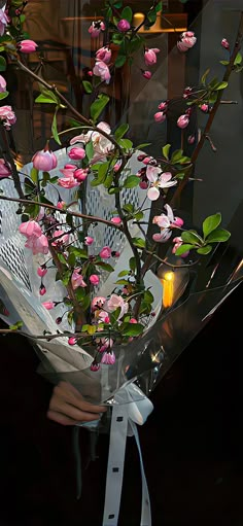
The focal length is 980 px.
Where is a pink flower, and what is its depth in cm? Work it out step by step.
Pixel: (158, 181)
Edge pixels: (153, 200), (160, 168)
Apparent size = sqrt((160 - 153)^2 + (200 - 168)^2) = 33 px
Physical size ≈ 4.5 cm
Depth = focal length * physical size / apparent size = 980 * 4.5 / 33 = 133.6 cm
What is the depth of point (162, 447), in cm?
198.5
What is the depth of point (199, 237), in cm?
136.4
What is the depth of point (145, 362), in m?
1.49
